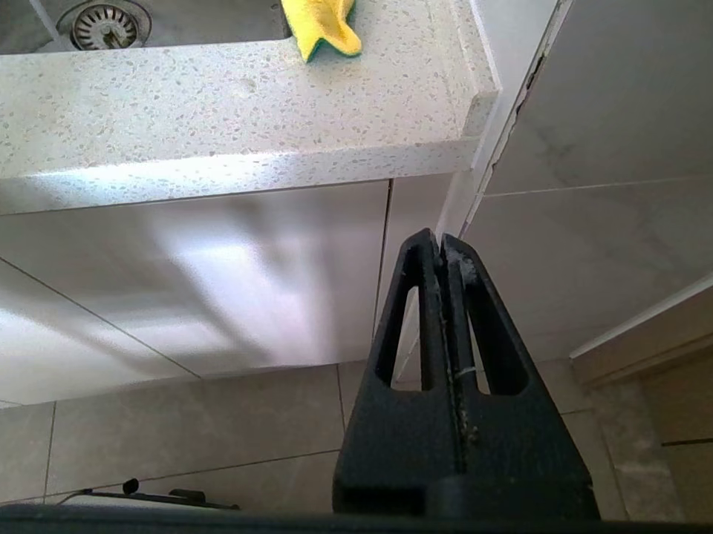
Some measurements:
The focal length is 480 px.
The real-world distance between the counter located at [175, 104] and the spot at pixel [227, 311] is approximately 42 cm.
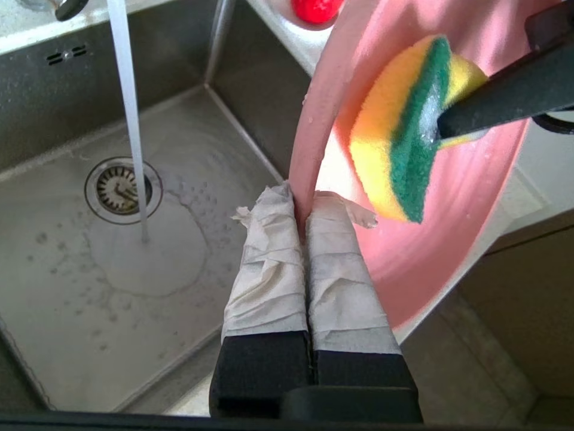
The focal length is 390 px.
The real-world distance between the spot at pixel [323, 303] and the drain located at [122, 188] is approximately 58 cm.
